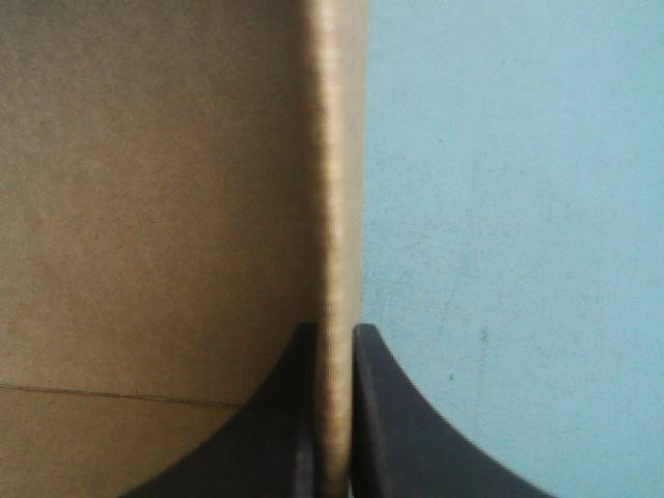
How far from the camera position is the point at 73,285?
17.6 cm

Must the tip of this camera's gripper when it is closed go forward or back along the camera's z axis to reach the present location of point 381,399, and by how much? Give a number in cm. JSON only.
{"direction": "back", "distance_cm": 3.7}

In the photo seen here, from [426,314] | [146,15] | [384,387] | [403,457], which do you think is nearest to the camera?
[403,457]

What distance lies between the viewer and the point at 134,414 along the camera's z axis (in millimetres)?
181

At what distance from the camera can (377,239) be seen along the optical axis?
14.46 inches

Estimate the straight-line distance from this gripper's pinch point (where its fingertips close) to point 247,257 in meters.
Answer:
0.06

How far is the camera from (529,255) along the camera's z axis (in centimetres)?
37.8

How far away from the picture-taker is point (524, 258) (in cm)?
37.7

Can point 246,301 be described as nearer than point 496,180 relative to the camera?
Yes

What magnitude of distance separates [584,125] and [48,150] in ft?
1.25

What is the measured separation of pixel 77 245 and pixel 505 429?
11.76 inches

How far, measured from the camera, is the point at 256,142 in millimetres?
161

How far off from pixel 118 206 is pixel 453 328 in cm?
25.9

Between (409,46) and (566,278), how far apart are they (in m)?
0.21

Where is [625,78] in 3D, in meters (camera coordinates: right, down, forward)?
(0.240, -0.119, 0.421)

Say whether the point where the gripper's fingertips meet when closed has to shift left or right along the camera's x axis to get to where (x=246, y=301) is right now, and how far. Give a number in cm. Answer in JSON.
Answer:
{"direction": "left", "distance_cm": 3.0}

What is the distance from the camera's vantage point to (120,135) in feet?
0.54

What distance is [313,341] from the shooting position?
0.11 m

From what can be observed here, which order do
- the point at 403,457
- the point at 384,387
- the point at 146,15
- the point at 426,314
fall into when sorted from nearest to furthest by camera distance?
the point at 403,457 → the point at 384,387 → the point at 146,15 → the point at 426,314

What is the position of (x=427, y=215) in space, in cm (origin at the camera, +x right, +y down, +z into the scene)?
(7.1, -0.7, 37.5)

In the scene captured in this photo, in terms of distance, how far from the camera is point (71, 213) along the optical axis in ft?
0.56

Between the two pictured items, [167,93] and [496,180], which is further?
[496,180]

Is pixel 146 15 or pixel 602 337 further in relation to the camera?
pixel 602 337

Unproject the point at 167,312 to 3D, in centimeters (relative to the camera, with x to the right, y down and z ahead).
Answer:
(-5.6, 3.0, 17.6)

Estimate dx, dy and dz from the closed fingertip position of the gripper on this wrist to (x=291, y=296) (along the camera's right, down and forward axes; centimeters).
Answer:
(-1.5, -0.8, 5.0)

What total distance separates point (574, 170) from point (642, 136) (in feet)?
0.23

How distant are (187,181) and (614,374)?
1.116ft
